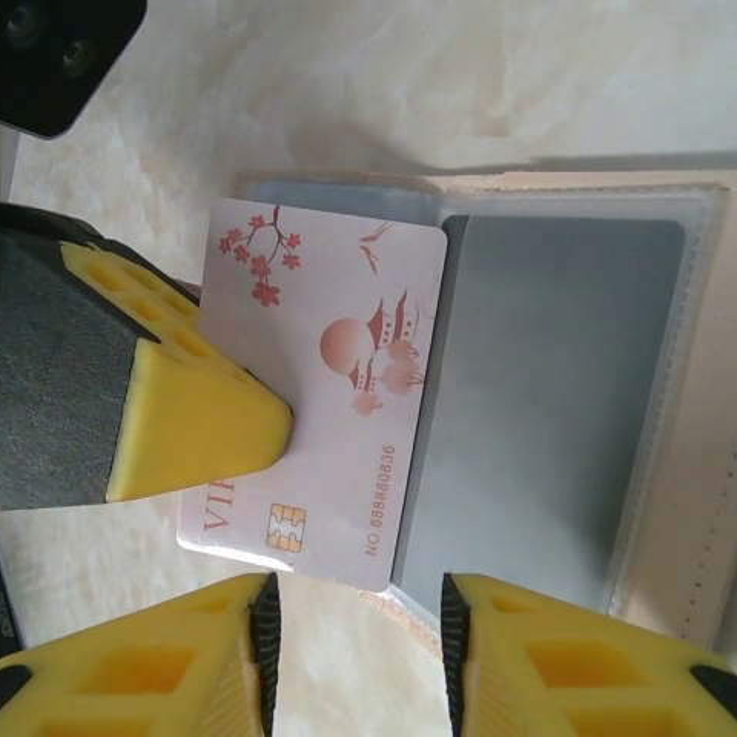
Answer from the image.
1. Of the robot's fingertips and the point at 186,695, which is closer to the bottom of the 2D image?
the point at 186,695
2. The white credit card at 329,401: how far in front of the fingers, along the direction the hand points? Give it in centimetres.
about 5.5 centimetres
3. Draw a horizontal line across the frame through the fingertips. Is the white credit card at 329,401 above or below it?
above
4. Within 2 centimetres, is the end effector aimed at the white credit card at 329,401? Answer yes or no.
yes
